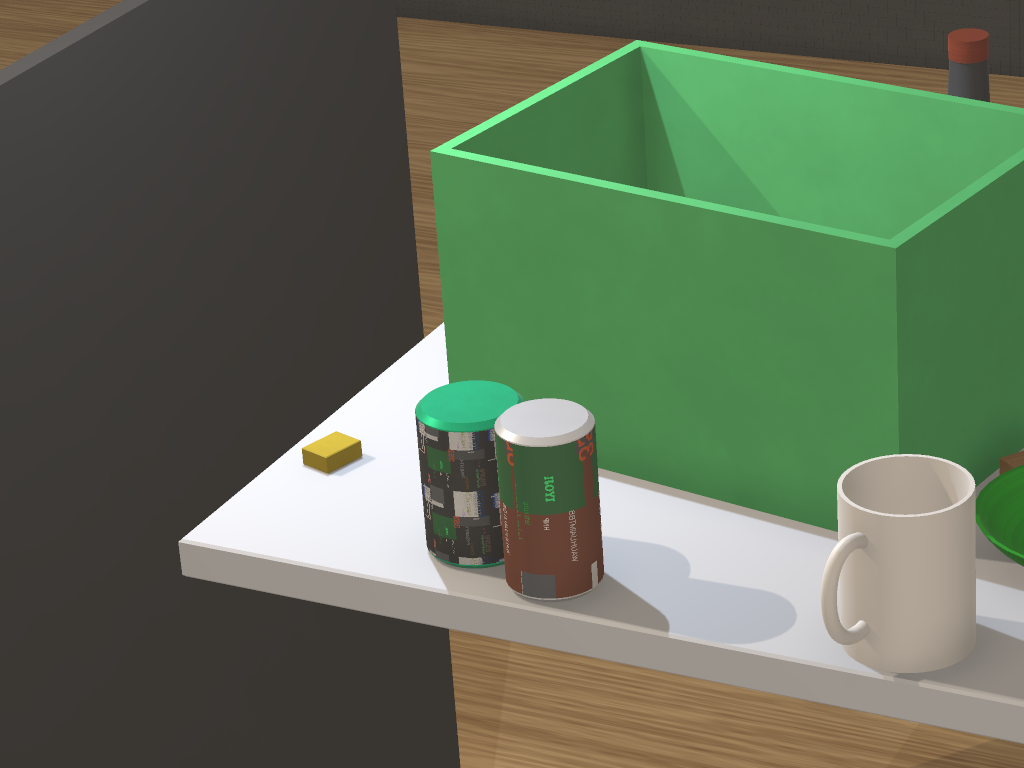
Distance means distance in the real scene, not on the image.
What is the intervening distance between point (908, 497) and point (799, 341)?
15.0 centimetres

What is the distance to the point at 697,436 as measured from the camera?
225.5 centimetres

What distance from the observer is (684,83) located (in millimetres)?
2462

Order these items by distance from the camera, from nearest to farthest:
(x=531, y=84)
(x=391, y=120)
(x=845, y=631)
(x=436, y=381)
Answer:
(x=845, y=631) < (x=436, y=381) < (x=391, y=120) < (x=531, y=84)

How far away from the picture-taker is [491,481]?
2.168 metres

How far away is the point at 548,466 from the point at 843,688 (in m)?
0.238

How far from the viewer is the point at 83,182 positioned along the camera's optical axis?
2.552 metres

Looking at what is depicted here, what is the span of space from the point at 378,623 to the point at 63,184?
2.381 feet

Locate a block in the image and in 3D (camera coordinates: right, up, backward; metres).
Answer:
(332, 452), at (-0.130, -0.049, -2.342)

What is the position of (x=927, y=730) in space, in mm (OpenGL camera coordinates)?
(470, -392, -3668)

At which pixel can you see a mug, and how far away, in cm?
(903, 564), 200.4 cm

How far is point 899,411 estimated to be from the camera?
7.026 feet

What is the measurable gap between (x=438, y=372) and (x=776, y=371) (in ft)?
1.244

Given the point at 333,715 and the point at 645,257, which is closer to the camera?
the point at 645,257

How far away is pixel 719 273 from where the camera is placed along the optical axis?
2.187 metres

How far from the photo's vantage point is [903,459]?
81.29 inches

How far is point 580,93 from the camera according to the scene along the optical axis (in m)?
2.422

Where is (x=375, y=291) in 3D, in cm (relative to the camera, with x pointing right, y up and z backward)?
(-12.6, 8.6, -300.3)

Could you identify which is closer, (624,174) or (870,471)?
(870,471)
